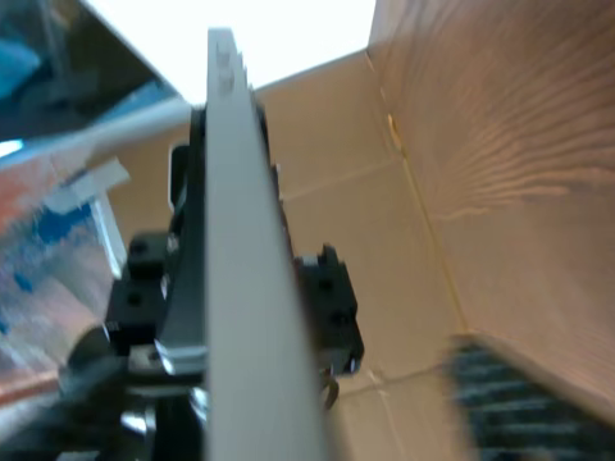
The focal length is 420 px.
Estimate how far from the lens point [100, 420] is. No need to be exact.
3 inches
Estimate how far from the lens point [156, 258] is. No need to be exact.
7 inches
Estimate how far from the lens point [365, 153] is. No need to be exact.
31 inches
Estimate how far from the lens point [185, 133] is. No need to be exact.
31 inches
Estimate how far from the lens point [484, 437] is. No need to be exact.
3 inches
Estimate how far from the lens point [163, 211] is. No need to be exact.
32 inches
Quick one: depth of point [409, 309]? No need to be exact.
31 inches
